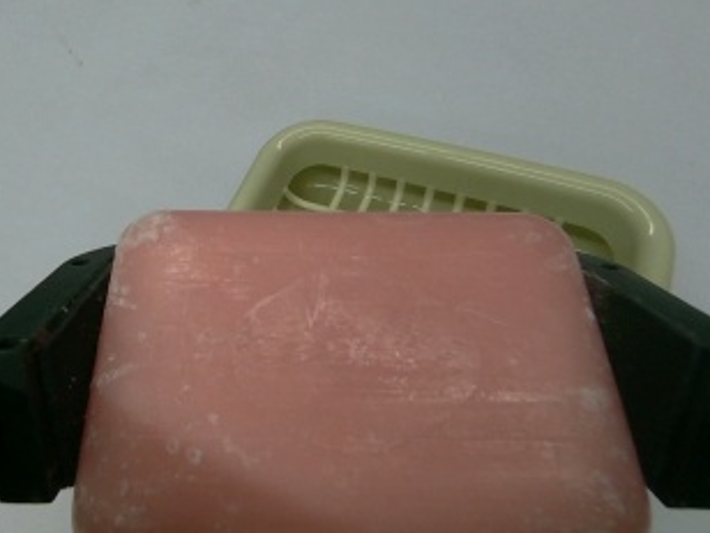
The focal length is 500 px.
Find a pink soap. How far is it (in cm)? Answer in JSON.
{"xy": [353, 381], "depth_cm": 6.4}
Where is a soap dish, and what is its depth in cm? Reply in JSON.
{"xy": [330, 167], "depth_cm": 17.8}
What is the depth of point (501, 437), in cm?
6.0
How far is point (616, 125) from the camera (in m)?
0.191
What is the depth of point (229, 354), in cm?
6.6
